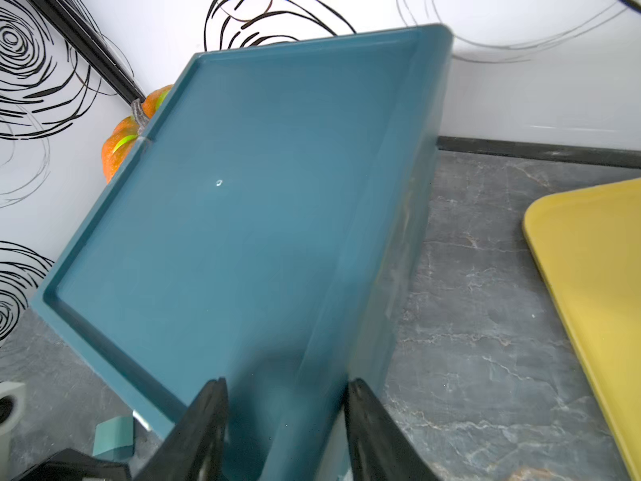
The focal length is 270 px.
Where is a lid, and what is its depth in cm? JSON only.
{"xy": [241, 209], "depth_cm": 13.4}
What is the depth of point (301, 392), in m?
0.084
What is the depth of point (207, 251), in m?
0.132
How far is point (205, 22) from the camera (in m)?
0.420
